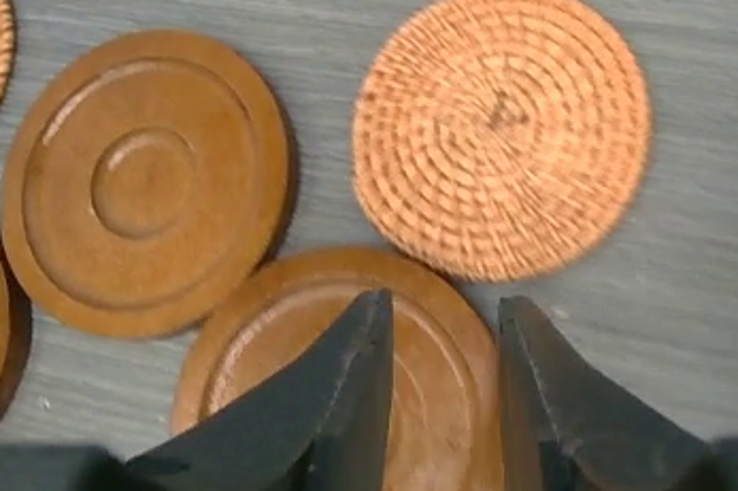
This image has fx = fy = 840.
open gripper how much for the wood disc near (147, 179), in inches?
4.2

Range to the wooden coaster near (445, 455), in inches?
9.6

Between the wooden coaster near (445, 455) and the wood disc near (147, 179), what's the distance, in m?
0.140

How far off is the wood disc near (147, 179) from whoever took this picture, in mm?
290

